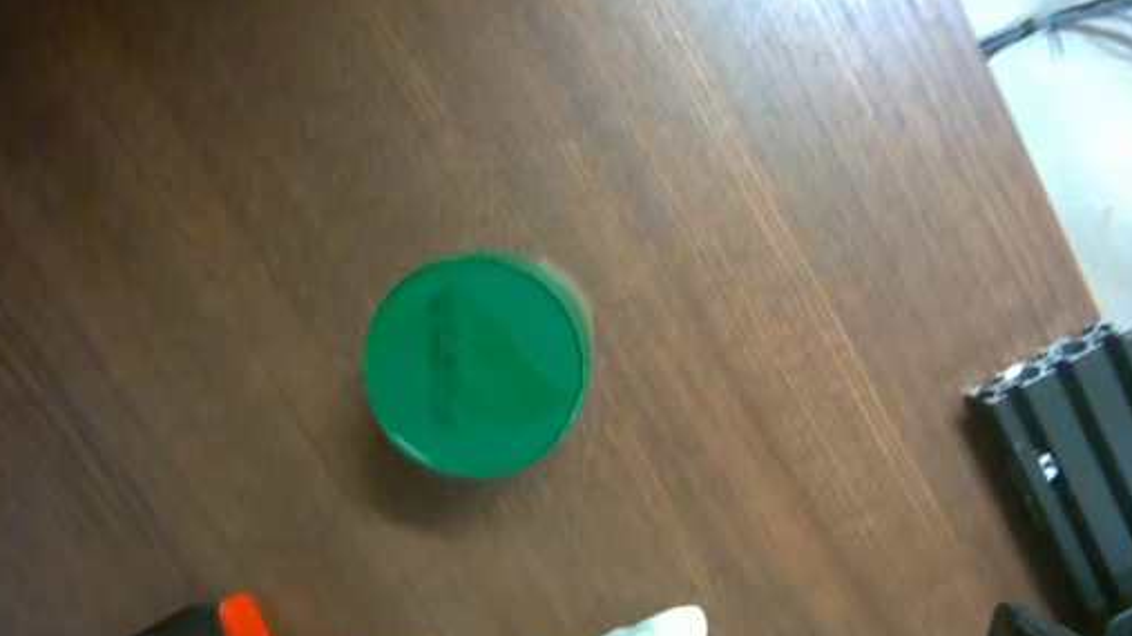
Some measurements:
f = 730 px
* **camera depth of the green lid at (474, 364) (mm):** 211
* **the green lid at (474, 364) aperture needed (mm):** 67
